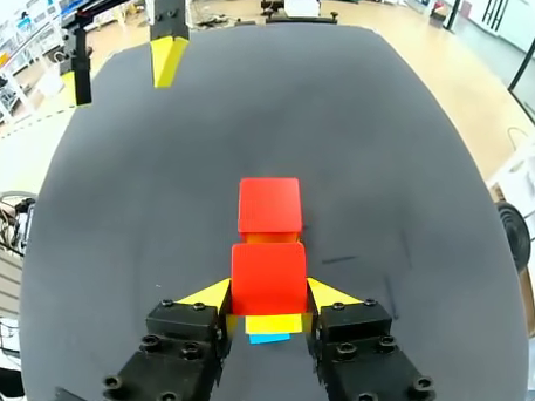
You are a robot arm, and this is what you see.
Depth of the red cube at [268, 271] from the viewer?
0.093m.
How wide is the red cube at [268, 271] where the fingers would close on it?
0.030m.
